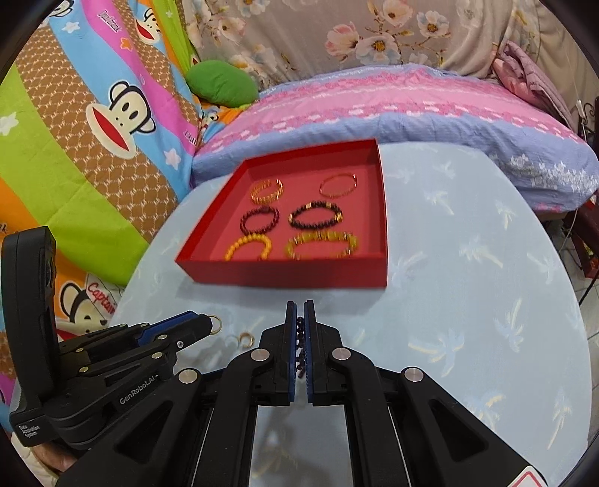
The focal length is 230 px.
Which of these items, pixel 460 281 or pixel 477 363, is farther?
pixel 460 281

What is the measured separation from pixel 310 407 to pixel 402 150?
1.360ft

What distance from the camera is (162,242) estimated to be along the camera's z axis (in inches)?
15.66

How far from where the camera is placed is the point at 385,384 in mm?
68

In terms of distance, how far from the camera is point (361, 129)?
423 mm

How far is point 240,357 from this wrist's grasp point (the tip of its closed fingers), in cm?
5.8

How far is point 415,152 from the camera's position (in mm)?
354

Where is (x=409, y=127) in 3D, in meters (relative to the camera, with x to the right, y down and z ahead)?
(0.223, -0.256, 0.390)

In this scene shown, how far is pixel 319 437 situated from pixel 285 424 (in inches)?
1.24

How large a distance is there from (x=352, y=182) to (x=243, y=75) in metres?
0.929

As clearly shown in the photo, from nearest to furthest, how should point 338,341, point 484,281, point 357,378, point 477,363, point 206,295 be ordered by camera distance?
point 357,378 → point 338,341 → point 477,363 → point 484,281 → point 206,295

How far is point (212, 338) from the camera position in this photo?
0.230 m

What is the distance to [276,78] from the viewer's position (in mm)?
984

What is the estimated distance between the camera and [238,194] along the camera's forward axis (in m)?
0.385

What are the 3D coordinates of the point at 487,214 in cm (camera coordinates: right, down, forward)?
(23.8, -4.8, 22.3)

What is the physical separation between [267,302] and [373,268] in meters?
0.118

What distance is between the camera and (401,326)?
0.183 metres

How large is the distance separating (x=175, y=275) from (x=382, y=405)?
34.3 cm

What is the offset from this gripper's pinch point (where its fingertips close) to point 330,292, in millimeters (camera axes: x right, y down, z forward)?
(28, 3, 98)

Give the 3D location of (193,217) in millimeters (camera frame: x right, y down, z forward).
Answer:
(-212, -69, 421)

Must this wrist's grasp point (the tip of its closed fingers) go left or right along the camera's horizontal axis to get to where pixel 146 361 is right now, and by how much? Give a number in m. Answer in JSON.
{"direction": "left", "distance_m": 0.077}

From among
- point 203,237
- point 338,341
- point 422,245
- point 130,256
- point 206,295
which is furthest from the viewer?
point 130,256

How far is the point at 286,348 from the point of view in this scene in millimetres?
85

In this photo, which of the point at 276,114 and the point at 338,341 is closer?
the point at 338,341

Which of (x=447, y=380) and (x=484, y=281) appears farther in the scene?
(x=484, y=281)

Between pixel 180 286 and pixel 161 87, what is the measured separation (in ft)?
2.052

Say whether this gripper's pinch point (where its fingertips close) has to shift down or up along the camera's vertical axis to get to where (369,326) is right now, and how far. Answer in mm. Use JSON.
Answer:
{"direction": "down", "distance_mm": 30}
